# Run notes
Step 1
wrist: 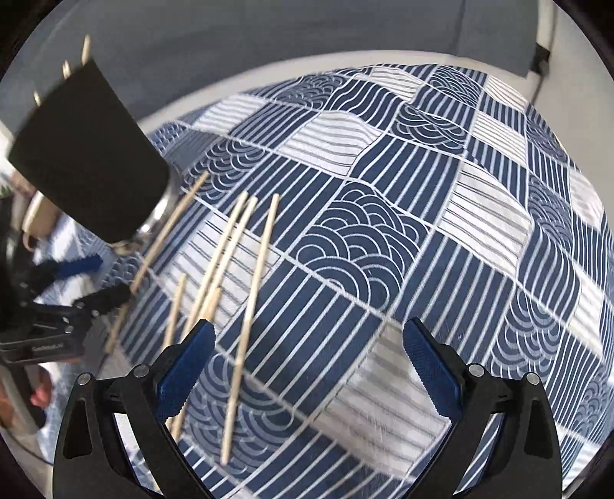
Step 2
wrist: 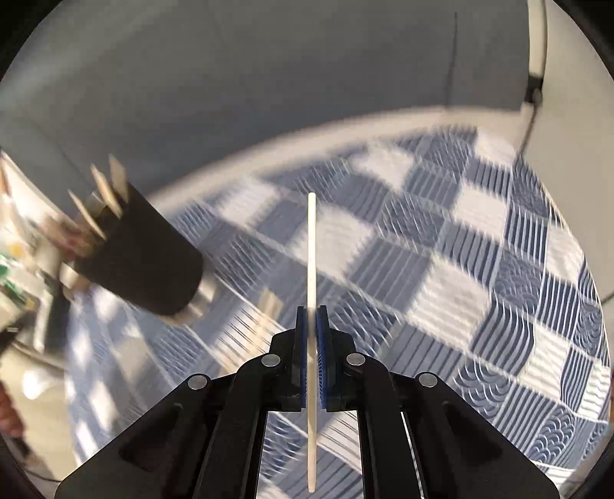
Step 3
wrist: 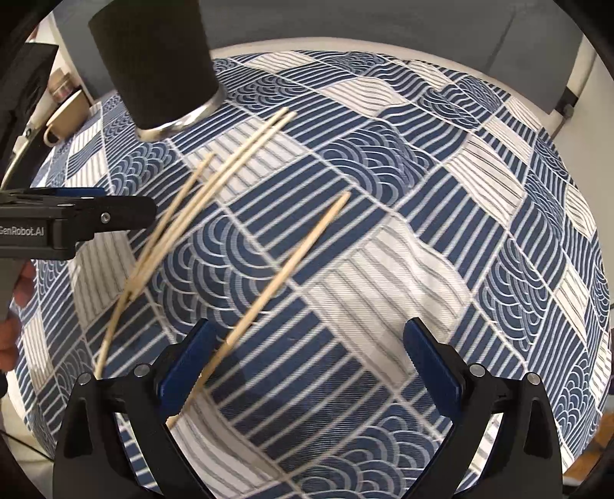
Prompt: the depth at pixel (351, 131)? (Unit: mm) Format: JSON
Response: {"result_mm": 173}

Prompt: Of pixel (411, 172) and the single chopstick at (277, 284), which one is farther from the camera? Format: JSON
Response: {"result": "pixel (411, 172)"}

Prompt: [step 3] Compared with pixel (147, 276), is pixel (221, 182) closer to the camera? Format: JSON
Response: {"result": false}

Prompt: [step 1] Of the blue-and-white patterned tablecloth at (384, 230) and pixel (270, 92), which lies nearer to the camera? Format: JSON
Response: {"result": "blue-and-white patterned tablecloth at (384, 230)"}

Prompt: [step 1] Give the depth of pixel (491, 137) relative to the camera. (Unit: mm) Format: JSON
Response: {"result_mm": 173}

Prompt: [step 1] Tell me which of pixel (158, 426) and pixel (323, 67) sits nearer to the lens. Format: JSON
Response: {"result": "pixel (158, 426)"}

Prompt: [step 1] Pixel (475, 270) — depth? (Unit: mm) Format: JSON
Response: {"result_mm": 127}

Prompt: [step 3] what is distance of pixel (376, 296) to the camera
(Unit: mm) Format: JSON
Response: {"result_mm": 120}

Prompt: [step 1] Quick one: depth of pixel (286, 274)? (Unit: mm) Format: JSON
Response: {"result_mm": 148}

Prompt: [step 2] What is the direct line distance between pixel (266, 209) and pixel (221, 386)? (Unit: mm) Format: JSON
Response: {"result_mm": 276}

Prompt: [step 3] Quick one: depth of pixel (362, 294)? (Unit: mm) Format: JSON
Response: {"result_mm": 121}

